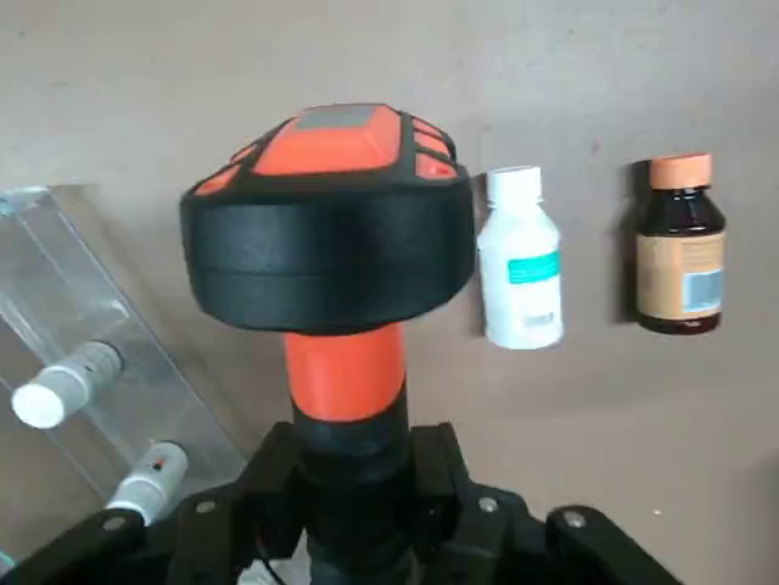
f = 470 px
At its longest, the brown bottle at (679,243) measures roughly four inches.
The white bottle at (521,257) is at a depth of ten inches.
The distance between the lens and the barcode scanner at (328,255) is three inches.
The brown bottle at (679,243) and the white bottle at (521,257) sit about three inches from each other.
